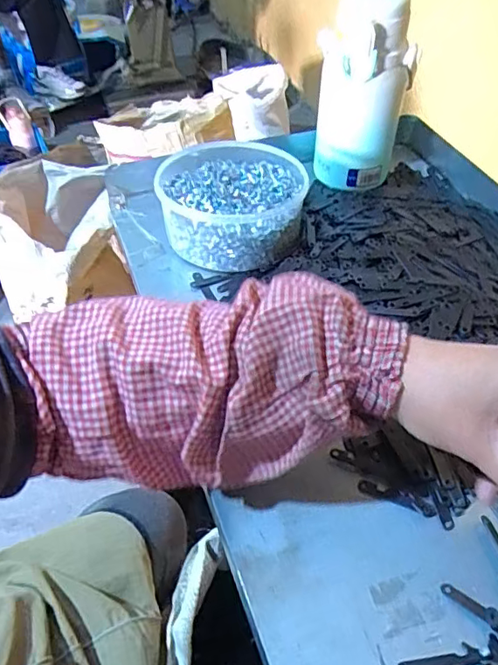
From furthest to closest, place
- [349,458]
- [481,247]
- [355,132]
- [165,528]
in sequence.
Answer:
[165,528], [355,132], [481,247], [349,458]

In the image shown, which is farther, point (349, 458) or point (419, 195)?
point (419, 195)

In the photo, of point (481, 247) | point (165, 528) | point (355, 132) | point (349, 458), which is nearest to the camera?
point (349, 458)

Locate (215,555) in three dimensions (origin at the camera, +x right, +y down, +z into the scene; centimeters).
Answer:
(-3.7, 24.4, 58.2)

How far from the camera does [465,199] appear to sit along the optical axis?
2.026 ft

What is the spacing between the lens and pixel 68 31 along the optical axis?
2352 mm

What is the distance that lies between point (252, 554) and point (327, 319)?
0.157 metres

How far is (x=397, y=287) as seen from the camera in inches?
18.97

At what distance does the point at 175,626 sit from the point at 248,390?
1.275ft

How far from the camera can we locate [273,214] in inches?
20.26

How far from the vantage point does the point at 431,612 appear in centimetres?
31.0

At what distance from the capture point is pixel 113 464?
31.8 cm

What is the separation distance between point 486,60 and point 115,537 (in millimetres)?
1538

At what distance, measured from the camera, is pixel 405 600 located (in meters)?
0.315

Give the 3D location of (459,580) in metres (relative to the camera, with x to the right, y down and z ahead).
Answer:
(0.130, 0.153, 0.320)

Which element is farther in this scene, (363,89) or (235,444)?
(363,89)

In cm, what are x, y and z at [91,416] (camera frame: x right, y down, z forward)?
(-8.8, 4.7, 30.2)

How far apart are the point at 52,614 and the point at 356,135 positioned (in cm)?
58.7

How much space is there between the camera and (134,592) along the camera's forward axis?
583 millimetres

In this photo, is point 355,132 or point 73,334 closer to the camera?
point 73,334

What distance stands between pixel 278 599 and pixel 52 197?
1.197 m

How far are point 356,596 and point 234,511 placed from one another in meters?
0.093

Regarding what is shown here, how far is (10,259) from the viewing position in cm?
110.8
